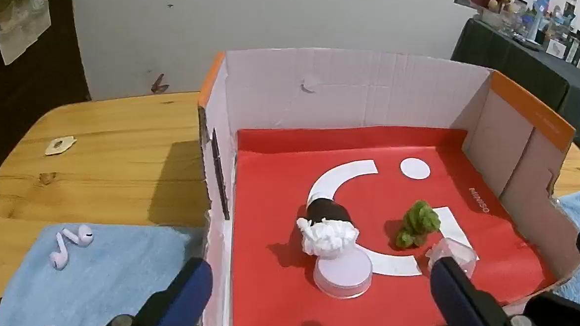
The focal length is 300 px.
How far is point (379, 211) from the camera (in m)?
0.259
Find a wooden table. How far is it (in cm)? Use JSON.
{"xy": [98, 171], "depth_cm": 27.6}
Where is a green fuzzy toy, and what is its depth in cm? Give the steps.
Pixel: (416, 223)
Endpoints: (396, 247), (433, 210)
Size in the image = √((433 − 396)² + (247 − 210)²) = 52 px
Actual size ≈ 4.0 cm
Depth = focal length × actual size ÷ size in the image = 300 × 4.0 ÷ 52 = 23.1 cm
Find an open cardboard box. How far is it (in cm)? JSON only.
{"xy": [350, 82], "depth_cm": 27.7}
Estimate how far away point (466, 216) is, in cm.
25.9
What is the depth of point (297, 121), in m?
0.291
